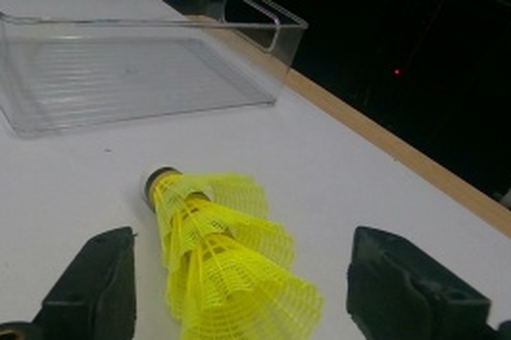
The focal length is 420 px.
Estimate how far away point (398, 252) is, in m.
0.085
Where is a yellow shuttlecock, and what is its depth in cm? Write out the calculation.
Pixel: (256, 337)
Edges: (167, 280), (291, 253)
Size in pixels = √((291 - 167)² + (280 - 253)²) = 127 px
Real size ≈ 6.2 cm
Depth = focal length · real size / size in pixels = 420 · 6.2 / 127 = 20.5 cm
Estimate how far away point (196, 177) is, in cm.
22.9
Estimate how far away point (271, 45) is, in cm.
35.3
